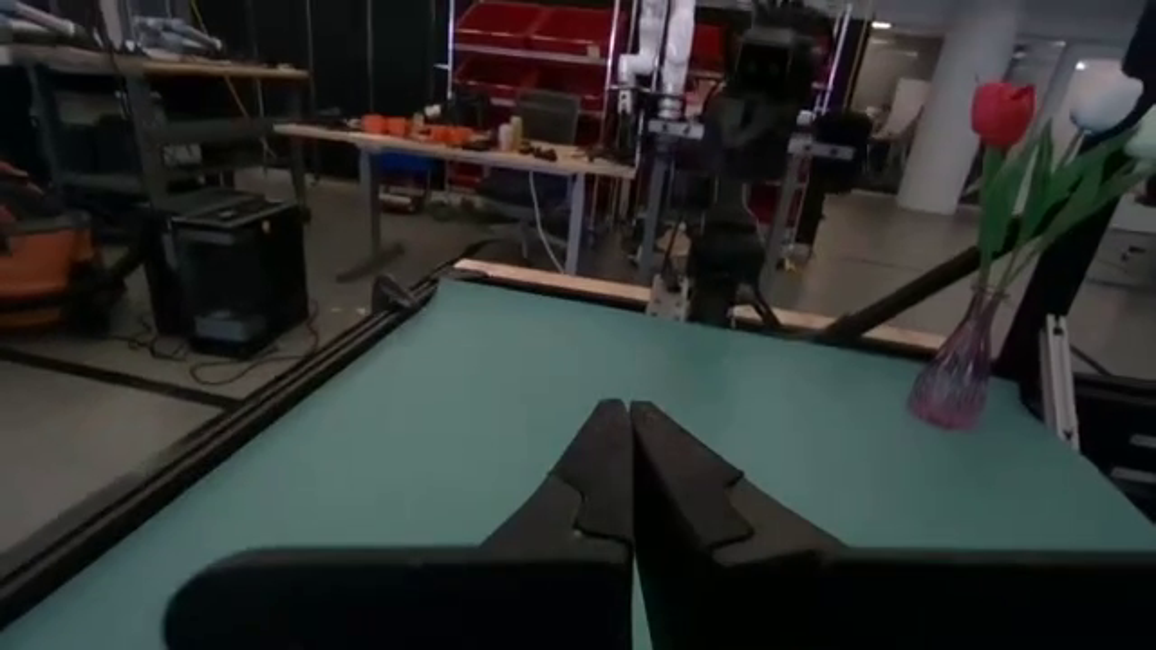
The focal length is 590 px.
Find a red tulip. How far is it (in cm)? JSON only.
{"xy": [1001, 105], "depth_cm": 48.4}
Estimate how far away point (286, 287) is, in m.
2.532
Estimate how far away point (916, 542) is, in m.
0.435
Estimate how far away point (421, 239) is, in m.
4.056
